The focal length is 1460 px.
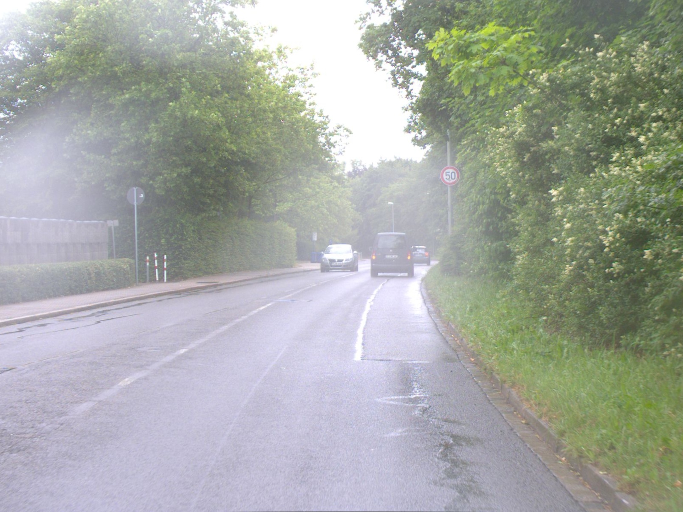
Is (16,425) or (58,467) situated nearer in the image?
(58,467)

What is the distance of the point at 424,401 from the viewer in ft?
43.7

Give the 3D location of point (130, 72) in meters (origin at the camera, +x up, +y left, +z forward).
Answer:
(7.15, 8.29, 57.41)

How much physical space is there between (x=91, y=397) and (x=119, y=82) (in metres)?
44.9

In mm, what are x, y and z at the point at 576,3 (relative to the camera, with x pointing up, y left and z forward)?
(4261, -3979, 24811)

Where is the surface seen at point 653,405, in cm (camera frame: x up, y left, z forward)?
(-102, -214, 1003)

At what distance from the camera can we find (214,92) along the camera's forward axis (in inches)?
2299

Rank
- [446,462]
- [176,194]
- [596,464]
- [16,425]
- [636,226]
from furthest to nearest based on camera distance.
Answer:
[176,194] → [636,226] → [16,425] → [446,462] → [596,464]

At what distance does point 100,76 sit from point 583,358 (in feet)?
141

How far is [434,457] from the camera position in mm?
9956

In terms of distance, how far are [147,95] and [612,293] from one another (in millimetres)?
40783

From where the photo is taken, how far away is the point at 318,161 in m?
77.8

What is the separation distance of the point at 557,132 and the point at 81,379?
6671mm

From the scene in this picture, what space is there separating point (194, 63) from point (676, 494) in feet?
168

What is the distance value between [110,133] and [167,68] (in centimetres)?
401

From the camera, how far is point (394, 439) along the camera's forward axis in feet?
35.7

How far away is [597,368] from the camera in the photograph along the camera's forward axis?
41.6 ft

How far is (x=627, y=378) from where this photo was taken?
11.3m

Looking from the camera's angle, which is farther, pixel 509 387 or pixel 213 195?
pixel 213 195

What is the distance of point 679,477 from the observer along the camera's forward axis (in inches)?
314

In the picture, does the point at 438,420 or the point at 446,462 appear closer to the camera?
the point at 446,462

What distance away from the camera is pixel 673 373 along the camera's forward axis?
11.8 meters

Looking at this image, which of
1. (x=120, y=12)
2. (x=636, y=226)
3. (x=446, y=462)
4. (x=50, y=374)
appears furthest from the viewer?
(x=120, y=12)
